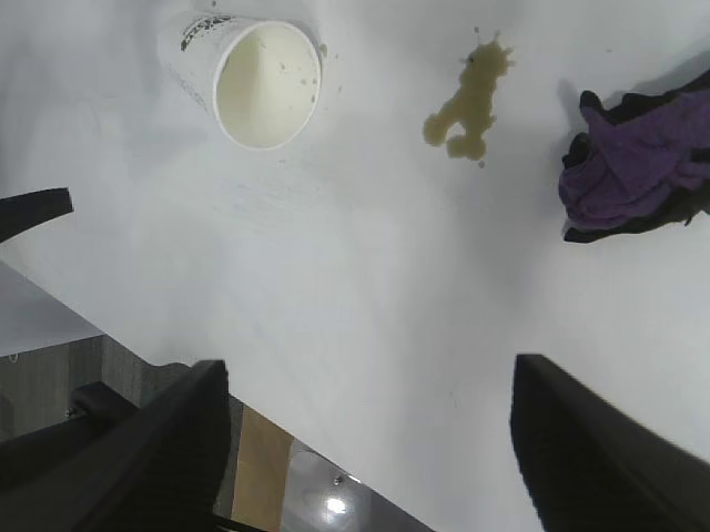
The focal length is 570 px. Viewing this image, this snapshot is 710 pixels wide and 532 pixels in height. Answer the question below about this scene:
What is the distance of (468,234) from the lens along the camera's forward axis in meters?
0.351

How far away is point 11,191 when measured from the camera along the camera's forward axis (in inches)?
27.86

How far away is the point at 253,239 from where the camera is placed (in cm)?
46.4

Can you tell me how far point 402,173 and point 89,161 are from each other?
1.261ft

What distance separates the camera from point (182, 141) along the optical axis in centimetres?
50.7

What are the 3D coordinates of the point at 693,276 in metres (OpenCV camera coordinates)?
(0.165, 0.012, 0.283)

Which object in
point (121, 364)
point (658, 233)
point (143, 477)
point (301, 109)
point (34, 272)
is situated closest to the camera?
point (143, 477)

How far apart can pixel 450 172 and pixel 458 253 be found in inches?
2.00

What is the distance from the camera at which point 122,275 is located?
581 millimetres

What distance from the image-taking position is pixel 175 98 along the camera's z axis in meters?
0.509

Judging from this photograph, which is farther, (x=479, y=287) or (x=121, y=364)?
(x=121, y=364)

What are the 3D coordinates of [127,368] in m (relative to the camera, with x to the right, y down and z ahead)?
(-0.804, 0.401, 1.985)

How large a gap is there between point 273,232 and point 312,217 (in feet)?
0.139

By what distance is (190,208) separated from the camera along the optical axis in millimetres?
507

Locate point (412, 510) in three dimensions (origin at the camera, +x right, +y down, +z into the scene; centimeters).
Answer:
(3.6, 17.7, 39.2)

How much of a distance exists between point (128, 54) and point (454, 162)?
36.4 cm

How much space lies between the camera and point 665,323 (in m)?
0.292

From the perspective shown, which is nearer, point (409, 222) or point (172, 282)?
point (409, 222)

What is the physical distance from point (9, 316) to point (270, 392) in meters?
0.645

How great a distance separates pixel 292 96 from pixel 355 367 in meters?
0.206

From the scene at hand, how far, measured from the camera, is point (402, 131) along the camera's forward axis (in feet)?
1.220

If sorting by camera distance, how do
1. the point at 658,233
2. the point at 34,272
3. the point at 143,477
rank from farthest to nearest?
the point at 34,272 > the point at 658,233 > the point at 143,477
